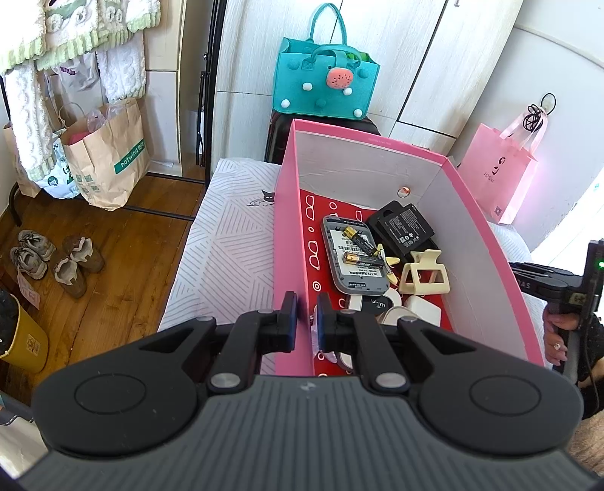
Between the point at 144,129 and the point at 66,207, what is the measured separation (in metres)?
0.55

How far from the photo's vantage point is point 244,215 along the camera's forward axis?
1.049 feet

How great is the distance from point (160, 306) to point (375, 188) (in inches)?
33.21

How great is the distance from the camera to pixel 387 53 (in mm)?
824

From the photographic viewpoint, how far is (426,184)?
360mm

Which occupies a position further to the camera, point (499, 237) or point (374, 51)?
point (374, 51)

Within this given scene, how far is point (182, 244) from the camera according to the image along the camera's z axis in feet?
3.43

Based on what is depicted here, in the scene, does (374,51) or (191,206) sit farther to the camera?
(191,206)

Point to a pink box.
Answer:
[290, 211]

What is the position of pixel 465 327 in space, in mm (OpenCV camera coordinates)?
(173, 102, 263)

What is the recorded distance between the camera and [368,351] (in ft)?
0.23

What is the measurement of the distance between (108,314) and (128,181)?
484 mm

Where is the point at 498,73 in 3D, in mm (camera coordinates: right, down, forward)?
(833, -698, 866)

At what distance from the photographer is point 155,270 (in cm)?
94.2

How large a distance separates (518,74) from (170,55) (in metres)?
1.36

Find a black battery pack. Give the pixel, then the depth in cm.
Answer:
(406, 226), 32.0 cm

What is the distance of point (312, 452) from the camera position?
0.04m

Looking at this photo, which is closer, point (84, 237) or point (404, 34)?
point (404, 34)

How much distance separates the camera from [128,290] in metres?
0.86
